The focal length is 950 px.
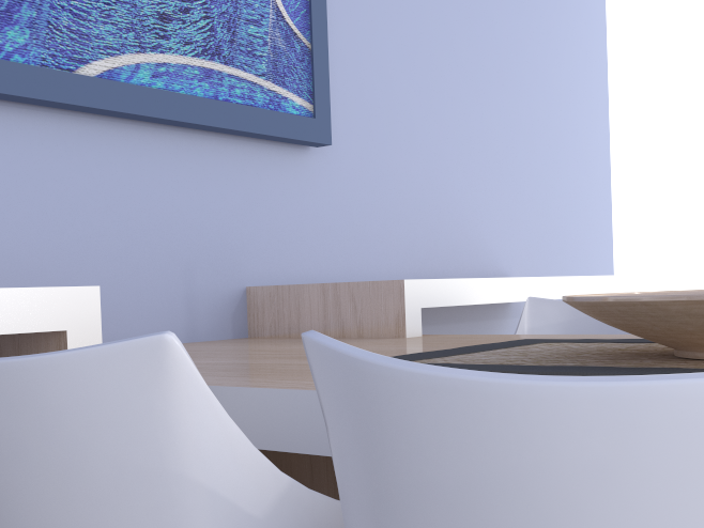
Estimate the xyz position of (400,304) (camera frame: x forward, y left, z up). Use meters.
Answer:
(1.98, -0.10, -0.08)

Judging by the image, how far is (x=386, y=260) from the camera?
2.71 metres

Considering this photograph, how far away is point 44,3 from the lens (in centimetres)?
179

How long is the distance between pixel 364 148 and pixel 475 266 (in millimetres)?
664

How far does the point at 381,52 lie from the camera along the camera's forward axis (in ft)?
8.99

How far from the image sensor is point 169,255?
2083 millimetres

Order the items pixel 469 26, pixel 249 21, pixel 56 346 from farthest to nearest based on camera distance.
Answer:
1. pixel 469 26
2. pixel 249 21
3. pixel 56 346

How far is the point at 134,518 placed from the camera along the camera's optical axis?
0.78 m

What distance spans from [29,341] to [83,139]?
0.65 meters

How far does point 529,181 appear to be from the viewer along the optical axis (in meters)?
3.41

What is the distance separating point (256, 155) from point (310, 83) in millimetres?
235

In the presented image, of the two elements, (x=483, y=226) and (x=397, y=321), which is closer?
(x=397, y=321)

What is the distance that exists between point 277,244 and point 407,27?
2.91 ft

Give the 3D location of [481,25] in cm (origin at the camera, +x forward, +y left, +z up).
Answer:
(319, -43, 79)

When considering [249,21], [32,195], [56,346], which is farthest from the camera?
[249,21]

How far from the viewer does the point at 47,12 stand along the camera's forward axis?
70.7 inches

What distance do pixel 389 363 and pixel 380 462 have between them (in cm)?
7

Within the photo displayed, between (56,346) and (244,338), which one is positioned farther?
(244,338)

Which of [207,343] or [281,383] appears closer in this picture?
[281,383]

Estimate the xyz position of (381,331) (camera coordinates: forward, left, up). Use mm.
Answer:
(2015, -63, -145)

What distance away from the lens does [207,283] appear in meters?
2.17

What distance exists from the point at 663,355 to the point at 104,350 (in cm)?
77

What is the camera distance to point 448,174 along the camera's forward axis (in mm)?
2993
